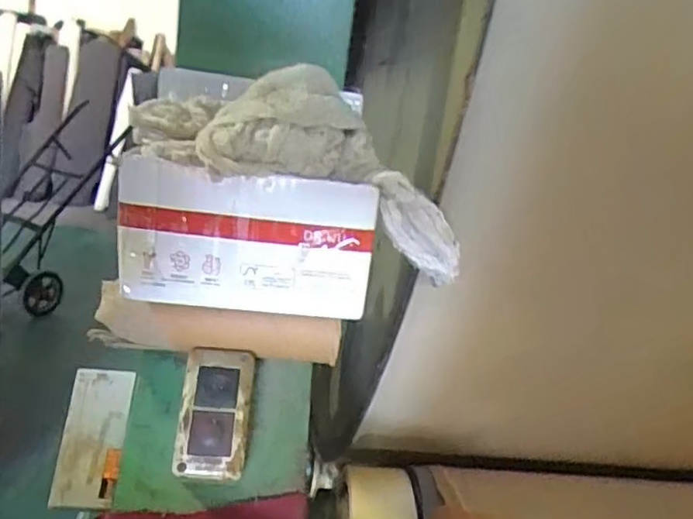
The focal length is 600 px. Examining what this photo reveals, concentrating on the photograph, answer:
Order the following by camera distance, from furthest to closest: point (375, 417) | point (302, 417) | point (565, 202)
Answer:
point (375, 417)
point (565, 202)
point (302, 417)

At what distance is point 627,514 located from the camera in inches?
26.81

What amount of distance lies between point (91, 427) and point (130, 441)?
29 millimetres

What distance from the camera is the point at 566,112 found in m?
0.39

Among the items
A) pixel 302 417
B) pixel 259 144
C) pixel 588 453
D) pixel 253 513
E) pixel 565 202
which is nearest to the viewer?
pixel 259 144

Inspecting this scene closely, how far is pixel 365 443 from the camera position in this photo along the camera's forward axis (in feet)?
2.22

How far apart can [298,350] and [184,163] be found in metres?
0.14

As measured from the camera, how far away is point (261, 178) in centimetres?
33.2

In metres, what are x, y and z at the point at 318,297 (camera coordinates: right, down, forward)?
(-0.017, 0.023, 0.366)

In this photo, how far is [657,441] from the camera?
0.68 metres

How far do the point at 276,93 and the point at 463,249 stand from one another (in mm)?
219

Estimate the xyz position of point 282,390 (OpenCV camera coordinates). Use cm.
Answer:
(-4.5, 9.2, 41.8)

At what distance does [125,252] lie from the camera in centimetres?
34.6

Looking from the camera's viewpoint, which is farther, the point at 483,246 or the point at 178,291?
the point at 483,246

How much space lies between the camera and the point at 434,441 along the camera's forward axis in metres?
0.67

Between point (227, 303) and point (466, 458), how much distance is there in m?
0.46

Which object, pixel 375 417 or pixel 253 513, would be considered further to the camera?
pixel 375 417

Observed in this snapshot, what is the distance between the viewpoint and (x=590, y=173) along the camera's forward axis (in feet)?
1.44

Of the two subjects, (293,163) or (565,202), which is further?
(565,202)

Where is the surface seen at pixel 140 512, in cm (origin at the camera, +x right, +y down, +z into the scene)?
(-12.7, 15.6, 36.9)

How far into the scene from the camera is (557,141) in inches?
16.15

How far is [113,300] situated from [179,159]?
113 millimetres

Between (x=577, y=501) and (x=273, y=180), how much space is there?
56.1 centimetres
